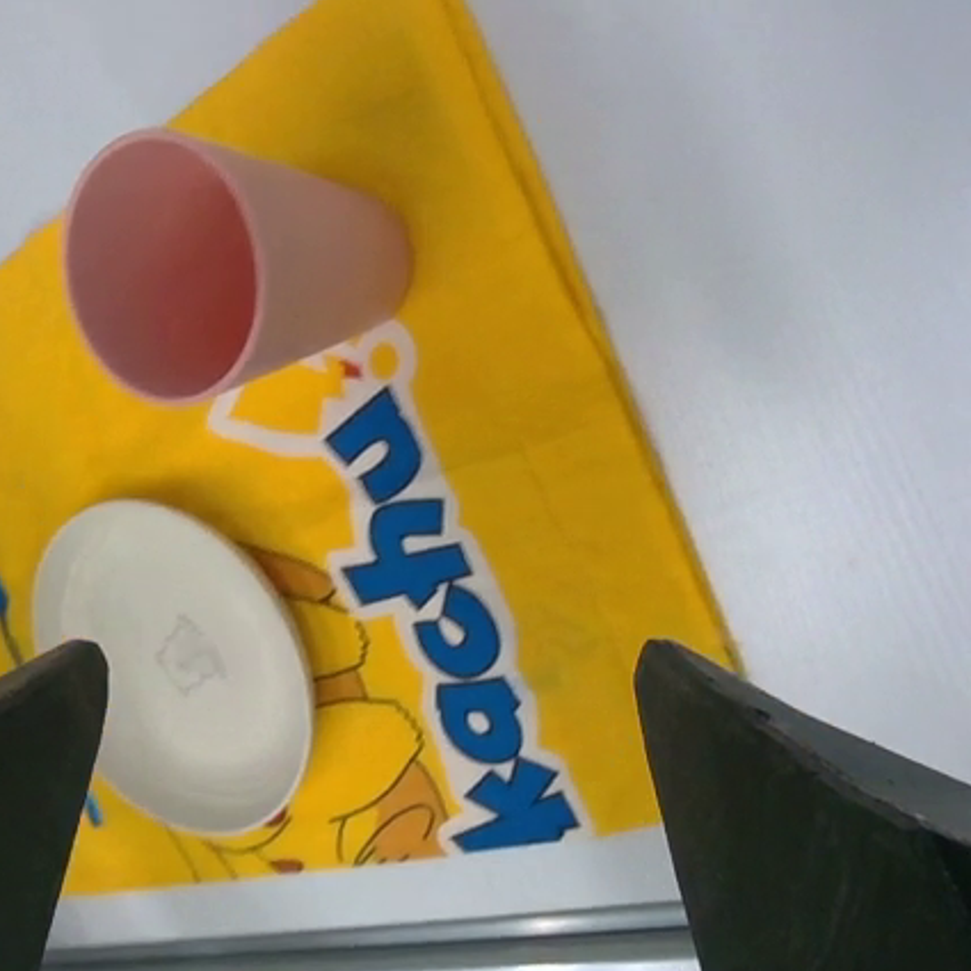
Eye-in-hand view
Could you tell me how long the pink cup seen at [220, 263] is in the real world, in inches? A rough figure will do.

I'd put the pink cup seen at [220, 263] at 5 inches.

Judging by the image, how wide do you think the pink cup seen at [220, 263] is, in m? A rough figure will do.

Around 0.08 metres, I'd say.

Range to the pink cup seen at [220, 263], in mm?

It's roughly 366 millimetres from the lens.

